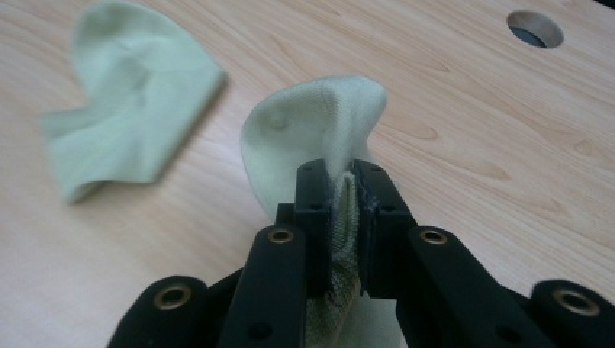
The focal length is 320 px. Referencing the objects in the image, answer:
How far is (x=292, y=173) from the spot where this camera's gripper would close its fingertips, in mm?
32

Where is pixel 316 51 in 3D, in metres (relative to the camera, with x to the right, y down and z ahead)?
(0.008, -0.091, 0.232)

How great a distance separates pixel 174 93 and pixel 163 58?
0.118 ft

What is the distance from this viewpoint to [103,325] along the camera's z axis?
0.462 ft

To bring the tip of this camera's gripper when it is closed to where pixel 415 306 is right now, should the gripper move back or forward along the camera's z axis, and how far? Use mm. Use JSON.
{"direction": "back", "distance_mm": 45}

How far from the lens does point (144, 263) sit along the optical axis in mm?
154

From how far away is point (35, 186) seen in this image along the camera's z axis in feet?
0.545

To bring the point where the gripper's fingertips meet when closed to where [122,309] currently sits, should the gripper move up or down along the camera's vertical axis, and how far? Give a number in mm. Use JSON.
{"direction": "down", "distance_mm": 54}

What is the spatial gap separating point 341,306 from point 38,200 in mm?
169

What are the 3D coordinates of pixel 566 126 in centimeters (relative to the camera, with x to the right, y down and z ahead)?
(18.5, -3.4, 22.1)

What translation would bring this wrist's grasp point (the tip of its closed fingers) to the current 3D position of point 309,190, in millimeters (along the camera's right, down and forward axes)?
(-8, -4, -26)

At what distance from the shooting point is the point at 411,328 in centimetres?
6.9

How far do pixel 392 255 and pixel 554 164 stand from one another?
0.194m

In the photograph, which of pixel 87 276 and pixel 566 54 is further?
pixel 566 54

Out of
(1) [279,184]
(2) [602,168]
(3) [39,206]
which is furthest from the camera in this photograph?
(2) [602,168]

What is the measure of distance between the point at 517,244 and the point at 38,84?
0.303m

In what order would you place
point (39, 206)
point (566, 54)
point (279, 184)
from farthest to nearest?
point (566, 54) → point (39, 206) → point (279, 184)

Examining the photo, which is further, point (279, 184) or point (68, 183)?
point (68, 183)

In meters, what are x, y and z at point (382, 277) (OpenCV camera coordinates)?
(0.019, 0.026, 0.079)

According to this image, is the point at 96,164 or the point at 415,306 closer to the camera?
the point at 415,306

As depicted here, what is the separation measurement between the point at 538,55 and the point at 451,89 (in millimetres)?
93

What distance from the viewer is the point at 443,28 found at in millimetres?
258

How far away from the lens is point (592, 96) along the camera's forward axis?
0.238 m

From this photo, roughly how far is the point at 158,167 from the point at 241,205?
0.049m

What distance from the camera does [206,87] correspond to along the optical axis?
0.627ft

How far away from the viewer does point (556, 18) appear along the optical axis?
0.911 ft

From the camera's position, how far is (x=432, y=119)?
213 millimetres
